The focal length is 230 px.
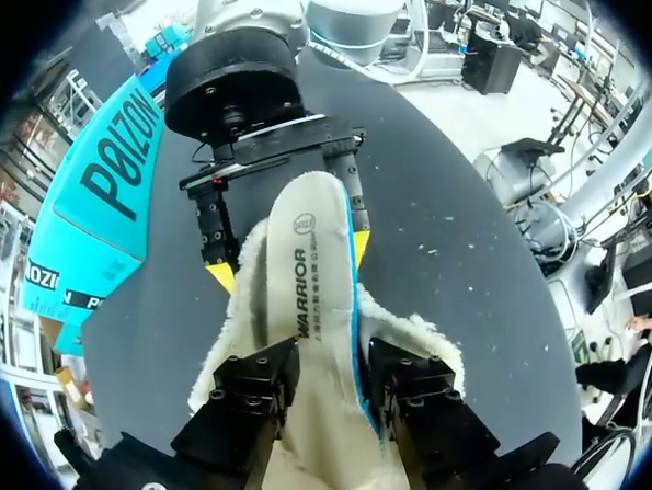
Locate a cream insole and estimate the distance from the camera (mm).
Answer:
(307, 319), 114 mm

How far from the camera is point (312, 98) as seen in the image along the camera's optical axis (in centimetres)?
28.0

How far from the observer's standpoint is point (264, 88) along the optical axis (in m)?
0.084

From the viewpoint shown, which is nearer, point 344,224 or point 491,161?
point 344,224

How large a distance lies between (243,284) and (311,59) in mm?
444

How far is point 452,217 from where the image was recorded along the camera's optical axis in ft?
0.610

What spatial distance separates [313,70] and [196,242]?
0.340 m

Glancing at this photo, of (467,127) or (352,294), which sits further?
(467,127)

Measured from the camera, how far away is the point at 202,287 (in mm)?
192

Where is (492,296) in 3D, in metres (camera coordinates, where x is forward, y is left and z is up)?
(0.155, -0.140, -0.041)

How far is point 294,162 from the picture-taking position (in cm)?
23.0

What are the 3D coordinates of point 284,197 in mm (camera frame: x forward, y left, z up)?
(139, 25, 29)

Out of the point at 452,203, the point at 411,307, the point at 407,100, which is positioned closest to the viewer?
the point at 411,307

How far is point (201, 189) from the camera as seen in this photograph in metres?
0.147

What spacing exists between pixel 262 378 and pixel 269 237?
8.7 cm

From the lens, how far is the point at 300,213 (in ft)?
0.435

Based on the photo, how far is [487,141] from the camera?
1.132m

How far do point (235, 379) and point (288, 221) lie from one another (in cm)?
9.1
